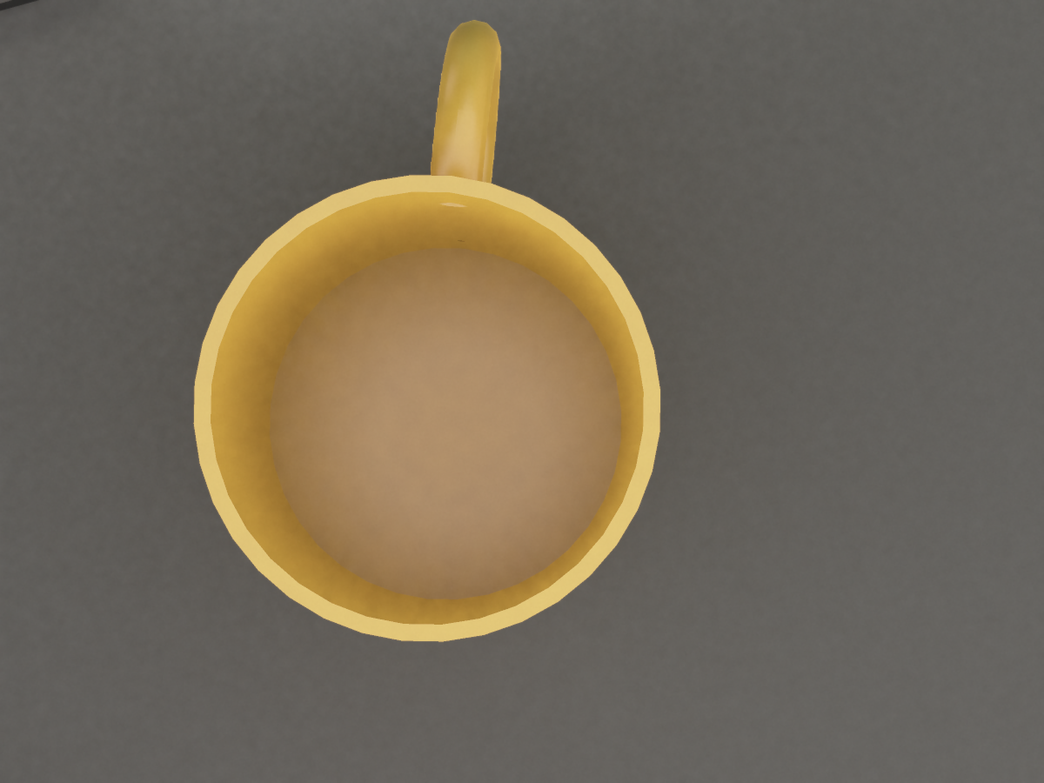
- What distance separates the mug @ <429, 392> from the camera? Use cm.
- 49.8 cm
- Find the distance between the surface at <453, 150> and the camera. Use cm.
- 41.8 cm
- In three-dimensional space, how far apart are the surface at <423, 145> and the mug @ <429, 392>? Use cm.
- 5.5 cm
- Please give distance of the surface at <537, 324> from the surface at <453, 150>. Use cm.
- 8.7 cm
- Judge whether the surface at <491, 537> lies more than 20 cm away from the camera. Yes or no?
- yes
